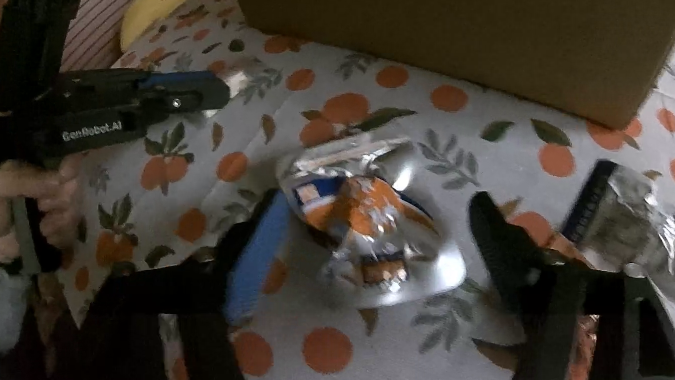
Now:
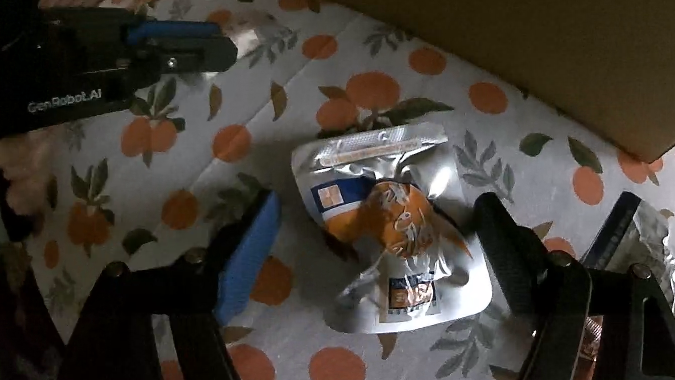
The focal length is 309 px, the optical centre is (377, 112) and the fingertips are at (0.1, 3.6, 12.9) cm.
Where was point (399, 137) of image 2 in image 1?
[366, 141]
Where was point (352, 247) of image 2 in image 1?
[328, 233]
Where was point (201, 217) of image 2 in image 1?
[210, 229]
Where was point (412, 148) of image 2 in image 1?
[379, 148]
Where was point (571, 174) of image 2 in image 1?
[537, 152]
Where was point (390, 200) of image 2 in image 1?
[355, 190]
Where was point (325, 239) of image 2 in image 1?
[309, 231]
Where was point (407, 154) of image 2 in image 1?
[374, 154]
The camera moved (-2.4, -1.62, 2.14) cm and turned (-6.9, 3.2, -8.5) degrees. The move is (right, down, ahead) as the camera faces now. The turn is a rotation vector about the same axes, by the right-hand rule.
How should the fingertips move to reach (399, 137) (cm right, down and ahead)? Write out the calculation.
Same point in image 1: (366, 141)
Lens distortion: small
Corrected for the turn = (366, 141) rotated by (6.9, -3.2, 8.5) degrees = (347, 101)
Shift in x = 347 - 399 = -52 px
Pixels from centre = 347 - 377 = -30 px
Depth = (focal length * move right - pixels from centre * move ahead) / shift = (309 * (-2.4) - (-30) * 2.14) / (-52) = (-741.6 - (-64.2)) / (-52) = -677.4 / (-52) = 13.0 cm
Right of the camera = (x - centre x) * depth / focal length = (399 - 377) * 13.0 / 309 = 0.9 cm
Down from the camera = (y - centre y) * depth / focal length = (137 - 112) * 13.0 / 309 = 1.1 cm
From the fingertips = (right, down, depth) - fingertips = (0.9, 1.1, 13.0) - (0.1, 3.6, 12.9) = (0.8, -2.5, 0.1) cm
Is that point where the fingertips would close? no
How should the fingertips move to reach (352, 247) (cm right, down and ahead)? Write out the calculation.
Same point in image 1: (328, 233)
Lens distortion: small
Corrected for the turn = (328, 233) rotated by (6.9, -3.2, 8.5) degrees = (298, 184)
Shift in y = 184 - 247 = -63 px
Pixels from centre = 184 - 112 = 72 px
Depth = (focal length * move down - pixels from centre * move ahead) / shift = (309 * (-1.62) - 72 * 2.14) / (-63) = (-500.58 - 154.08) / (-63) = -654.66 / (-63) = 10.4 cm
Right of the camera ~ -0.9 cm
Down from the camera ~ 4.9 cm
From the fingertips = (right, down, depth) - fingertips = (-0.9, 4.9, 10.4) - (0.1, 3.6, 12.9) = (-1.0, 1.3, -2.5) cm
Is that point where the fingertips would close? maybe
